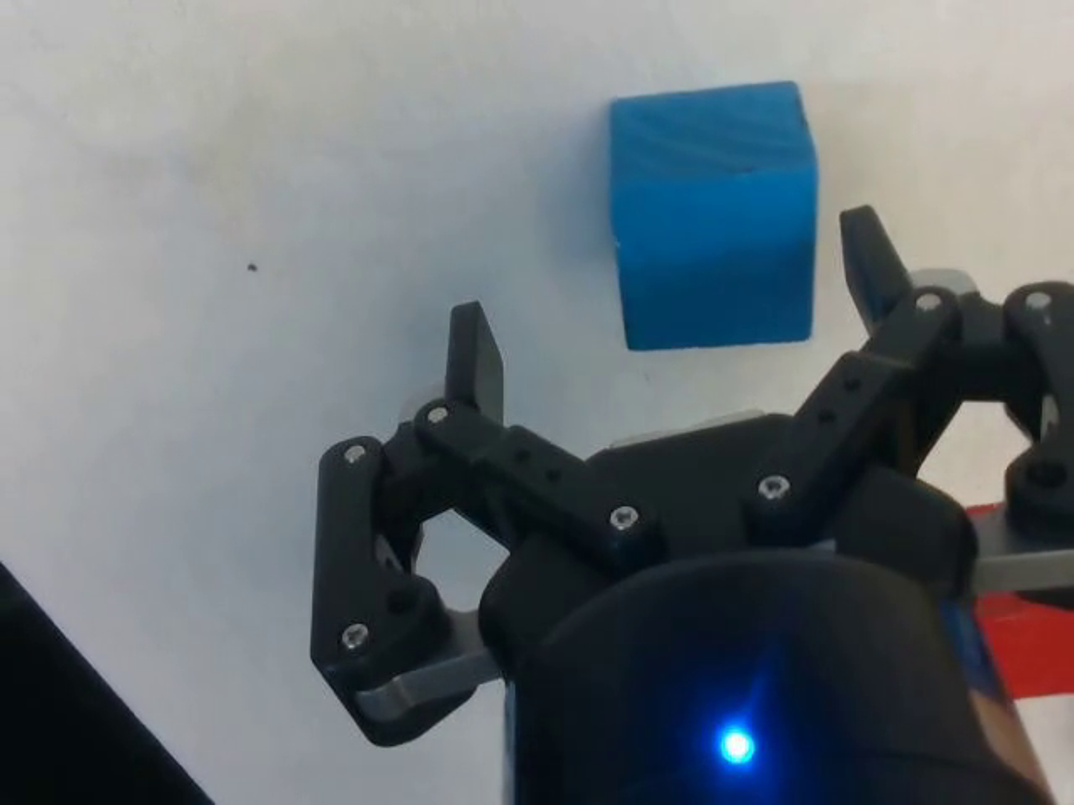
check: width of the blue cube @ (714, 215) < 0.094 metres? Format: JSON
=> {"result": true}
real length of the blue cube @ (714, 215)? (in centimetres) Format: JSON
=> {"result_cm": 6.8}
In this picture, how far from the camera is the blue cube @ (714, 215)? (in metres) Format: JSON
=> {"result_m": 0.242}
